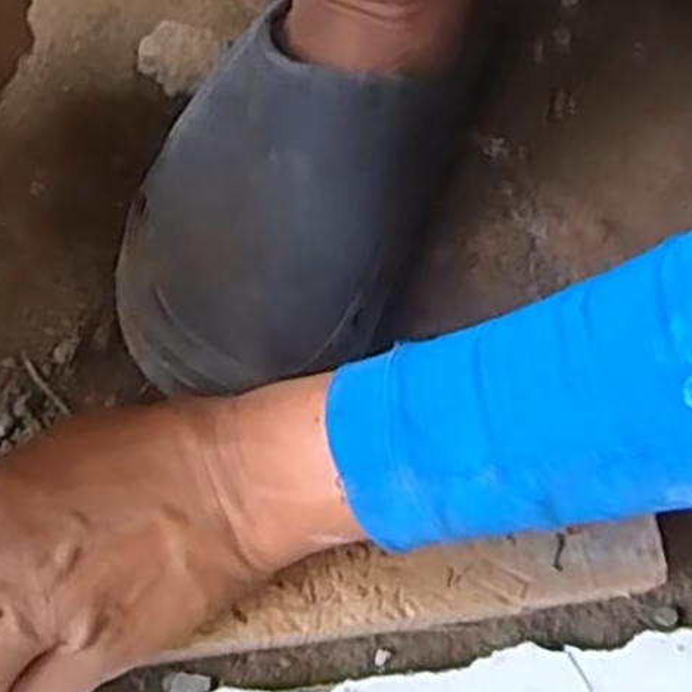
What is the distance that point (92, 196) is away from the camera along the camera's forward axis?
440 mm

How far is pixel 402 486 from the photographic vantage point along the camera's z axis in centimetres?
27.4

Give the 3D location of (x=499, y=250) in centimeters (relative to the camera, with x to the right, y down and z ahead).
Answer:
(7.0, -4.3, 44.5)

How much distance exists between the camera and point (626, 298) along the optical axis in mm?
246

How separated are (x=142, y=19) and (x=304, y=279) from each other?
190 millimetres

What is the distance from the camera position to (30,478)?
302 millimetres

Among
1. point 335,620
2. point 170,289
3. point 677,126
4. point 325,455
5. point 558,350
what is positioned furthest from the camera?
point 677,126

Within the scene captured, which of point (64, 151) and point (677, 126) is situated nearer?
point (64, 151)

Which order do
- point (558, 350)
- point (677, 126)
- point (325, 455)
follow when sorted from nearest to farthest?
point (558, 350)
point (325, 455)
point (677, 126)

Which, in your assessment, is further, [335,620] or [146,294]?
[146,294]

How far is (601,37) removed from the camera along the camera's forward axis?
0.527 m

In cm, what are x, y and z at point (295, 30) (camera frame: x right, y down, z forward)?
(-2.1, -13.1, 40.8)

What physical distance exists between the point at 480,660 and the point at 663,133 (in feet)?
0.953

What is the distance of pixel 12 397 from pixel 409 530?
19.8 centimetres

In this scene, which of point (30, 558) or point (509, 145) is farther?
point (509, 145)

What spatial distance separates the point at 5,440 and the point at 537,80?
32.0cm

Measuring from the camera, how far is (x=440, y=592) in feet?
1.128

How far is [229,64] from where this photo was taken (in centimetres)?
42.9

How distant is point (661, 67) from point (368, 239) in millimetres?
225

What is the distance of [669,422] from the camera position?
23.2cm

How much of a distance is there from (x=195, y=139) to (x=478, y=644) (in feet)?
0.788

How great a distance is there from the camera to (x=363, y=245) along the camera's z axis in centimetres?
40.0

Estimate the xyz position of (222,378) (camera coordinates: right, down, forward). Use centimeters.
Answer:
(-4.8, 1.3, 36.7)
